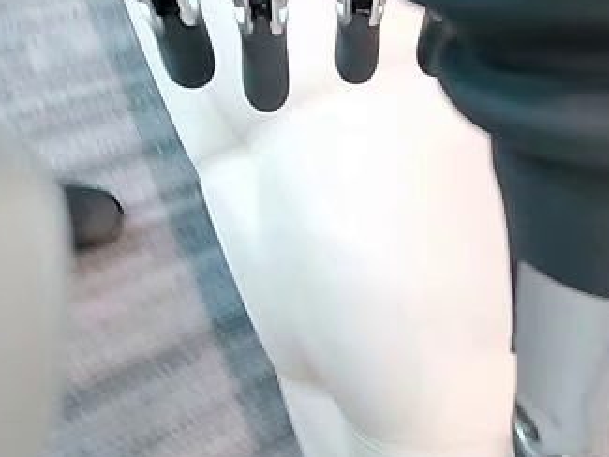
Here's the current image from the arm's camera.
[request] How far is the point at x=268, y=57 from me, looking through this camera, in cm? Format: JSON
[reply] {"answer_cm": 17.6}
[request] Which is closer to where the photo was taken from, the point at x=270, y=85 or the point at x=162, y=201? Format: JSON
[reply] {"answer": "point at x=270, y=85"}
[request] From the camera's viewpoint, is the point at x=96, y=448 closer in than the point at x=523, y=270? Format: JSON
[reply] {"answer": false}
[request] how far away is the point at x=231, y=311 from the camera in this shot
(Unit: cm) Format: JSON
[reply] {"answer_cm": 63.0}
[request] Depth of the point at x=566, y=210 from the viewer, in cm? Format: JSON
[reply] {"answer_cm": 5.8}
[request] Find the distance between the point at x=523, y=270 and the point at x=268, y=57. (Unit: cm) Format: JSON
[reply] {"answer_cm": 12.8}
